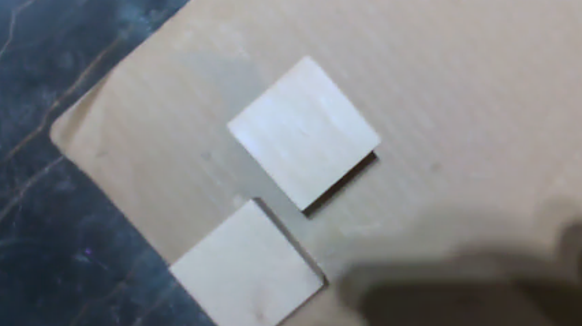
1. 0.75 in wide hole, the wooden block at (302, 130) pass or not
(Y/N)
N
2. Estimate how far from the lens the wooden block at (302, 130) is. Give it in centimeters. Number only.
26.9
